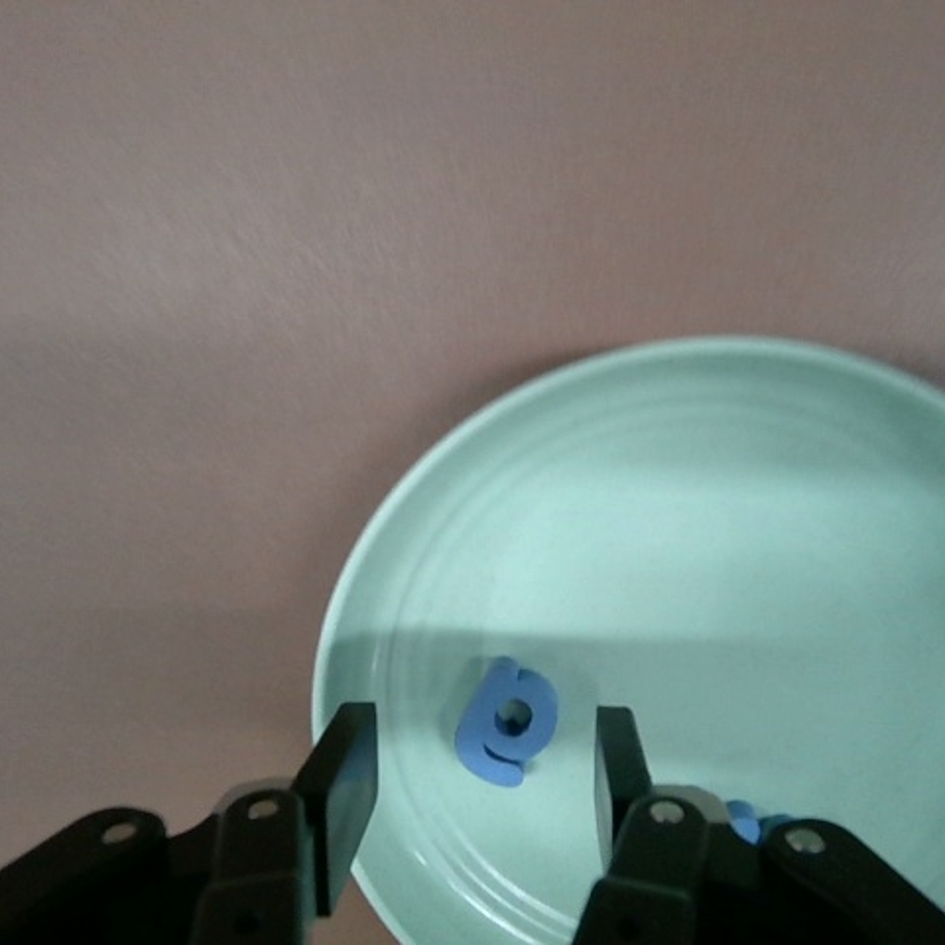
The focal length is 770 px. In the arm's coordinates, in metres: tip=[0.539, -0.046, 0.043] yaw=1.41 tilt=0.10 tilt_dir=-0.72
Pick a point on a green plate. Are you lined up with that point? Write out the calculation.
Green plate: pixel (768, 546)
Where the gripper would land: (502, 682)
Error right in the image ≈ 0.071 m
Error up in the image ≈ 0.037 m
Image right, in the arm's axes = (cos(yaw), sin(yaw)) = (cos(1.41), sin(1.41)) = (0.160, 0.987)
Image up, in the arm's axes = (-sin(yaw), cos(yaw)) = (-0.987, 0.160)
Move = error right * image right + error up * image up = 0.071 * (0.160, 0.987) + 0.037 * (-0.987, 0.160) = (-0.025, 0.076) m
New position = tip + move = (0.539, -0.046) + (-0.025, 0.076) = (0.514, 0.030) m
Length of the move = sqrt((-0.025)^2 + 0.076^2) = 0.080 m
Lined up (within 0.02 m)? 0.080 >= 0.02, so no
